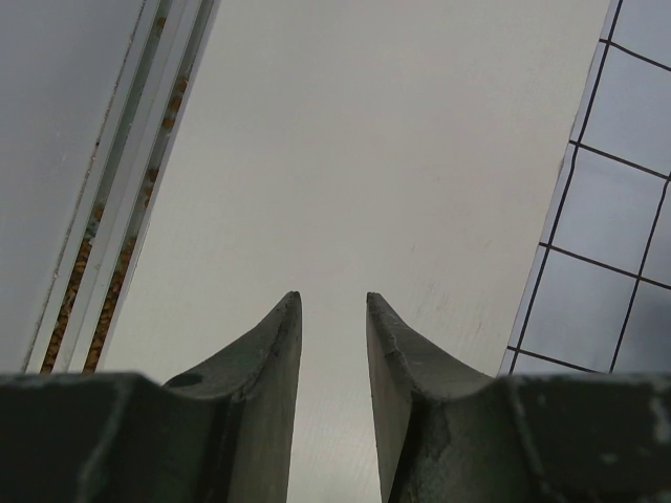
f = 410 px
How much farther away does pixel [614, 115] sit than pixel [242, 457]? Around 0.254 metres deeper.
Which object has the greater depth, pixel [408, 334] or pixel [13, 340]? That would be pixel [13, 340].
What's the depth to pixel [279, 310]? Roughly 0.124 metres.
